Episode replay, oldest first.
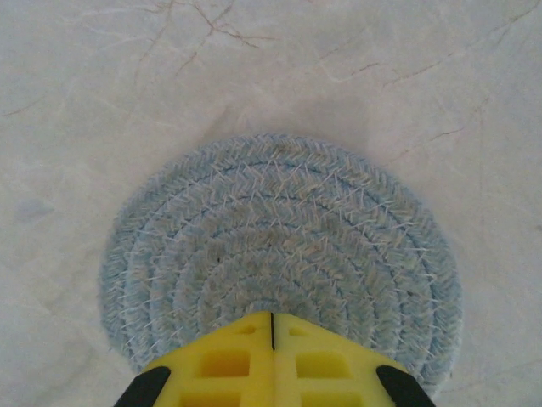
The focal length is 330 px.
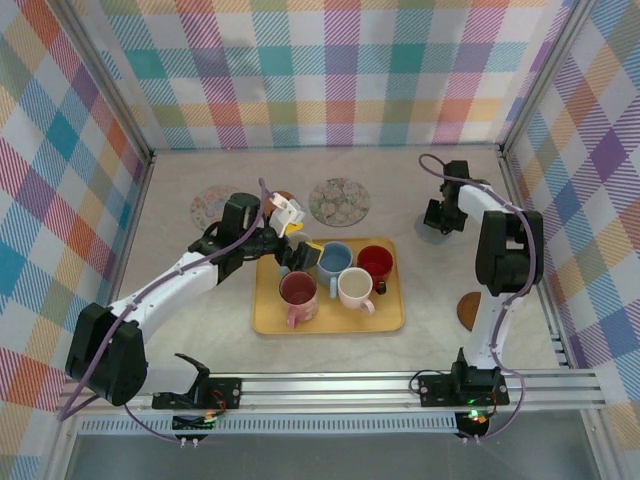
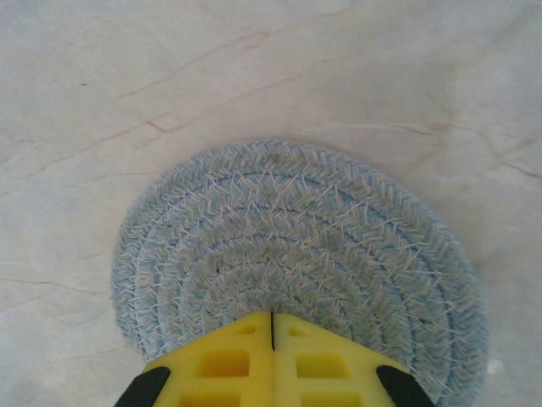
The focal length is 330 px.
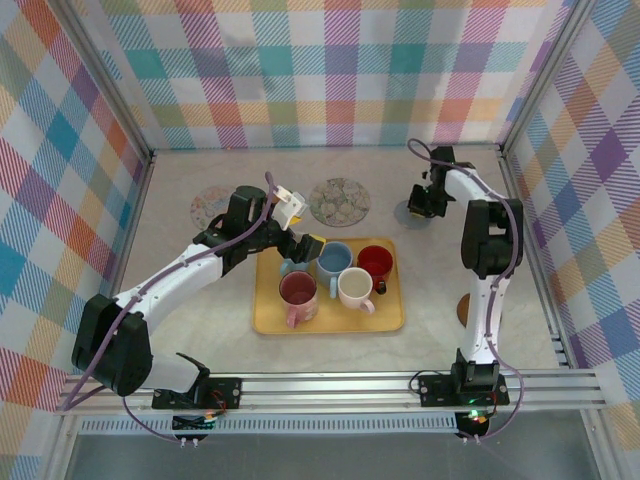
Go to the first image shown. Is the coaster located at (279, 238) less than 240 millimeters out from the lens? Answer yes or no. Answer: Yes
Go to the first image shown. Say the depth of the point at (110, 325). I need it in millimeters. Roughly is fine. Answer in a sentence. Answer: The estimated depth of the point at (110, 325) from the camera is 113 millimeters.
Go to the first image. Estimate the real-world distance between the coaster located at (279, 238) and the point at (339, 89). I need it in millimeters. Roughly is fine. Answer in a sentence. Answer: Going straight from the coaster located at (279, 238) to the point at (339, 89) covers 45 millimeters.
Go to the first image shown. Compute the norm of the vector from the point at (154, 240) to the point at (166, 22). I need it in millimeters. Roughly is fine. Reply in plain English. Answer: Straight-line distance, the point at (154, 240) to the point at (166, 22): 64 millimeters.
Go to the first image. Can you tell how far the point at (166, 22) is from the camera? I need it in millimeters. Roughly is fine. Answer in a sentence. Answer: Looking through the camera, the point at (166, 22) is about 92 millimeters away.
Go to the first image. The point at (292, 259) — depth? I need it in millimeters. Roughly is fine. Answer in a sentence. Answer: The estimated depth of the point at (292, 259) from the camera is 100 millimeters.
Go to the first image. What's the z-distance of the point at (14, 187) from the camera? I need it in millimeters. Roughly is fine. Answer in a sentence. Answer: The distance between the lens and the point at (14, 187) is 107 millimeters.
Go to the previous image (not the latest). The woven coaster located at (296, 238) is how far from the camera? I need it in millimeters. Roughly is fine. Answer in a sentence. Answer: Along the camera's viewing axis, the woven coaster located at (296, 238) is 87 millimeters out.
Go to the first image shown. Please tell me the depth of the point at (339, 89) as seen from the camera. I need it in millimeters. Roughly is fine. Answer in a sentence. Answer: The point at (339, 89) has a depth from the camera of 90 millimeters.
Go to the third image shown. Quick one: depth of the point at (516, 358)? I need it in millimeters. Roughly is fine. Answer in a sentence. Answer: From where the picture was taken, the point at (516, 358) is about 83 millimeters away.
